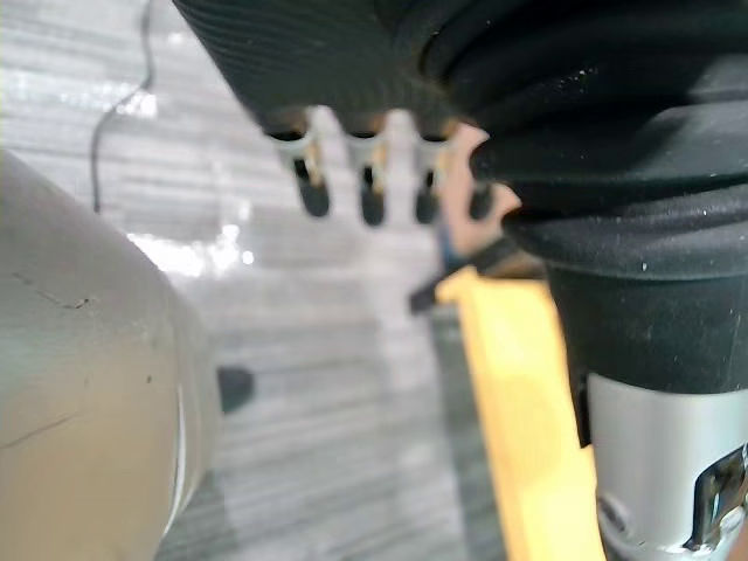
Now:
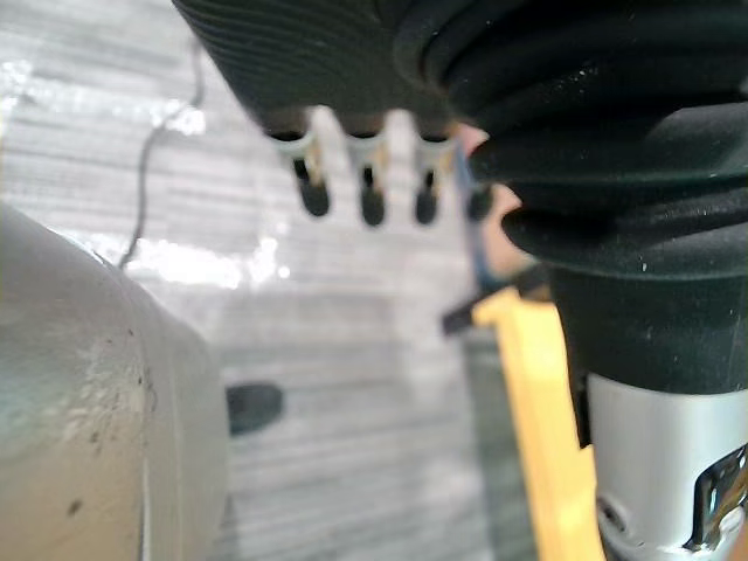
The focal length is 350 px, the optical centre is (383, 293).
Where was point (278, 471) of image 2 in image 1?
[252, 450]
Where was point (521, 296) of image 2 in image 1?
[480, 273]
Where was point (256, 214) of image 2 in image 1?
[216, 200]
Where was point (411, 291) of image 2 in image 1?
[378, 273]
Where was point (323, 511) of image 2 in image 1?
[297, 484]
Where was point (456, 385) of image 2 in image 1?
[423, 360]
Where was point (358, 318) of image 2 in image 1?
[325, 301]
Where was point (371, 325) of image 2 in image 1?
[338, 307]
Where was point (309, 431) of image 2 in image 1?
[280, 411]
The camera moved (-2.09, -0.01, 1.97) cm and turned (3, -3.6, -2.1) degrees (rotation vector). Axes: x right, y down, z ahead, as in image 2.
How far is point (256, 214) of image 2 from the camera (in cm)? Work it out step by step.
Same point in image 1: (216, 200)
Lens distortion: small
With the camera's turn undone = (216, 200) rotated by (-3, 3.6, 2.1) degrees = (247, 216)
Parallax in x = 247 - 256 = -9 px, too small to triangulate
Depth ≈ 59.6 cm
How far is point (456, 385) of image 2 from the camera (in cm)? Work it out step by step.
Same point in image 1: (423, 360)
Lens distortion: small
With the camera's turn undone = (423, 360) rotated by (-3, 3.6, 2.1) degrees = (443, 382)
Parallax in x = 443 - 456 = -13 px
Pixels from centre = 443 - 383 = 60 px
Depth = (focal length × move right - pixels from centre × move ahead) / parallax = (350 × (-2.09) - 60 × 1.97) / (-13) = (-731.5 - 118.2) / (-13) = -849.7 / (-13) = 65.4 cm
